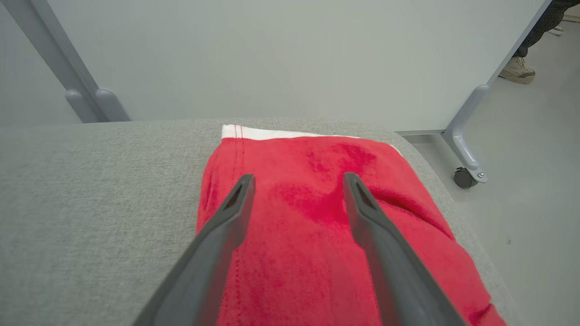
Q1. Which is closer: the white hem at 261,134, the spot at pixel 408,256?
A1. the spot at pixel 408,256

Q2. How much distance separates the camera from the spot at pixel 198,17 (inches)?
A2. 15.8 inches

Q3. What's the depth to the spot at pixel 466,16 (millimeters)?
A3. 468 millimeters

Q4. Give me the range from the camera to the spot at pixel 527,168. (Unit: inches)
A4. 28.2 inches

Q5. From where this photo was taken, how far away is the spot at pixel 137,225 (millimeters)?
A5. 160 millimeters

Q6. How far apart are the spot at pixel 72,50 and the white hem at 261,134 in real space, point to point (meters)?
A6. 0.476 meters

